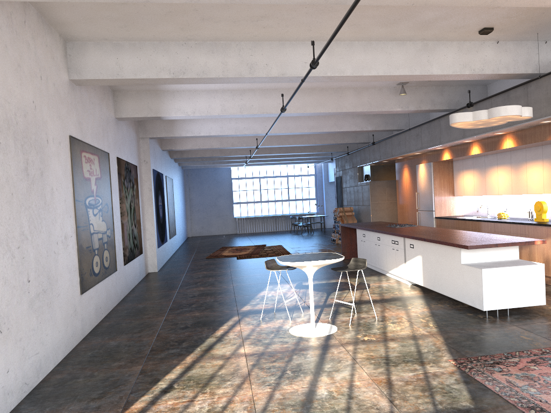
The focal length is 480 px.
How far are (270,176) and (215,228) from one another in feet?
13.4

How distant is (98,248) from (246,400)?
4376 millimetres

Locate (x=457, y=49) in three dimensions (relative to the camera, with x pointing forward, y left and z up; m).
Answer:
(7.27, -2.47, 2.55)

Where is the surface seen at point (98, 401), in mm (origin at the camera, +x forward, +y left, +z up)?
(4220, 1744, -1640)

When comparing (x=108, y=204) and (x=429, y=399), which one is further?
(x=108, y=204)

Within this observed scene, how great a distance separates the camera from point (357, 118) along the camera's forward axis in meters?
13.0

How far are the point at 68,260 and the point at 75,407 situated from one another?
230cm

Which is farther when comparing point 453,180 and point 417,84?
point 453,180

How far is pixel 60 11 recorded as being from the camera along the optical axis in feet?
17.7

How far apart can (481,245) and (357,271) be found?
14.9ft

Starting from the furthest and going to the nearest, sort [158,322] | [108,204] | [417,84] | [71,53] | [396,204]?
[396,204], [417,84], [108,204], [158,322], [71,53]

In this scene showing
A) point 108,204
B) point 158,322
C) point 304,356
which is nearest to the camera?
point 304,356

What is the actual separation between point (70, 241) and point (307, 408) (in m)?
3.88

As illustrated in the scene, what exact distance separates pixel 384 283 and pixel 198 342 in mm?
4357

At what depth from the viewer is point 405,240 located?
8.67 meters

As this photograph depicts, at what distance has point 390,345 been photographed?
5.35 m

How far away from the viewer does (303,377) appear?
454cm

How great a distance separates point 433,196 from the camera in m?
12.1

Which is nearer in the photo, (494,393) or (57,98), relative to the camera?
(494,393)

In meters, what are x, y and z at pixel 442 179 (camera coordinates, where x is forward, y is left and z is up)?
(12.15, -3.74, 0.96)

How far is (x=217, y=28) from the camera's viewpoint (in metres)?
6.20

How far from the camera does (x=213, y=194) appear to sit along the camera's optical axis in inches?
999

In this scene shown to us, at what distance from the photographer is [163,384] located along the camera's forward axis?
15.0ft
